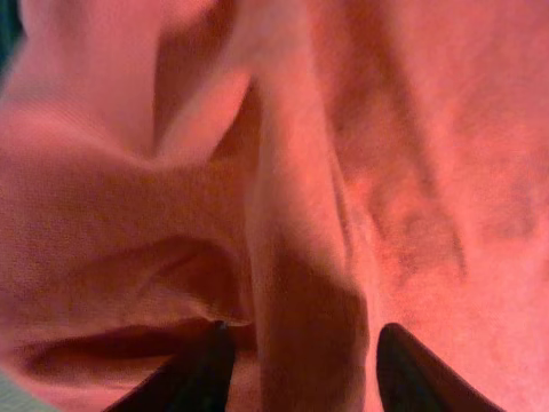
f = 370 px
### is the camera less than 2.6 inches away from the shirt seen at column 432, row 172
No

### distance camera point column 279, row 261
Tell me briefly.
3.8 inches from the camera.

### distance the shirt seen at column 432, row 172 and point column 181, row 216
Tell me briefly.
Estimated: 3.0 inches.

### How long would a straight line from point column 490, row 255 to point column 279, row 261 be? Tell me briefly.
Looks like 2.8 inches.

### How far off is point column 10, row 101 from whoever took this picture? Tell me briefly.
Somewhere near 3.6 inches.

